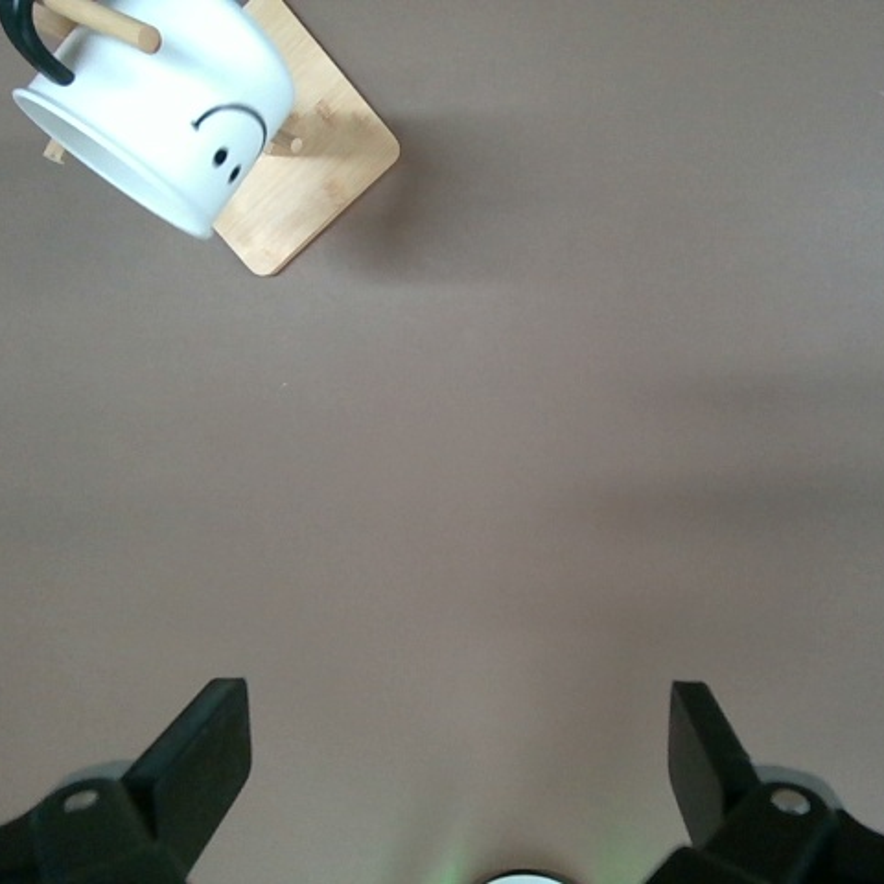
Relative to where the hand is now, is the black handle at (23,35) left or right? left
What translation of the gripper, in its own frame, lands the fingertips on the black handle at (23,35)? left by 6.8 inches, up by 8.3 inches, forward by 4.9 inches
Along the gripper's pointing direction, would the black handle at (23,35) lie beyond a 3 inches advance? yes
